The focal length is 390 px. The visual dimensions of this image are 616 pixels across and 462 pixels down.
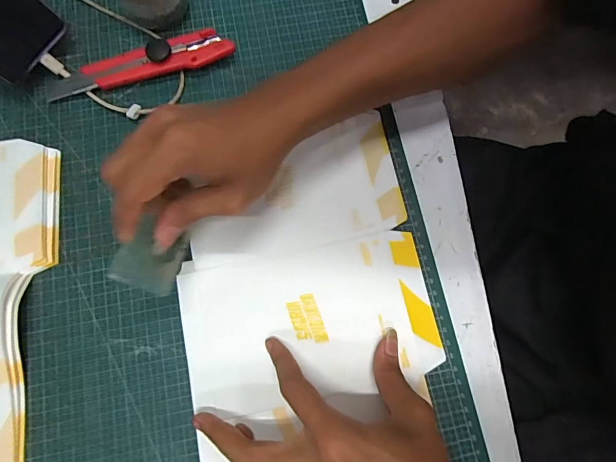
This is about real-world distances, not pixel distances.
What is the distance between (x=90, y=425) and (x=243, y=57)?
0.34 meters

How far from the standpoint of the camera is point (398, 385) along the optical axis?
0.27m

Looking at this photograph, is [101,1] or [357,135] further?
[101,1]

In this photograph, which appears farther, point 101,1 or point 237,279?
point 101,1

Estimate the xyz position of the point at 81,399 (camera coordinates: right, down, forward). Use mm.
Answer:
(-172, 127, 297)

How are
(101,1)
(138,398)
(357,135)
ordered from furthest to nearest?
(101,1)
(357,135)
(138,398)

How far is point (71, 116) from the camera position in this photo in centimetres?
35.7

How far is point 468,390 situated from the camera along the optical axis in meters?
0.30

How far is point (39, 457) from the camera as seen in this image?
286 mm

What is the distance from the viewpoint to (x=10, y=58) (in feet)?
1.11

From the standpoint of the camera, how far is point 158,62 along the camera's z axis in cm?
35.6

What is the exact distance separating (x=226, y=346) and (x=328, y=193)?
0.15 meters

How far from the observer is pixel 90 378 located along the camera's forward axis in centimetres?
30.1

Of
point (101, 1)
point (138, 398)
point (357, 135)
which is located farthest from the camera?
point (101, 1)

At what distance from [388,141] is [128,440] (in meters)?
0.32

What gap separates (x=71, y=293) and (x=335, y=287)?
0.21 meters

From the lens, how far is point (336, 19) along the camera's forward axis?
0.39 metres

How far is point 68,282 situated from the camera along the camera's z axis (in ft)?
1.05

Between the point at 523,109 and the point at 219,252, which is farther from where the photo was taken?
the point at 523,109

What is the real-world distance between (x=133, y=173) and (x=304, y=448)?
199mm

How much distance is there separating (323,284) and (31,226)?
242mm

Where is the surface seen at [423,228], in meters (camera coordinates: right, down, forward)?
(0.098, -0.002, 0.332)

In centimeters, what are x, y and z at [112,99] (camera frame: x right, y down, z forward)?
(-18.0, -12.1, 36.0)
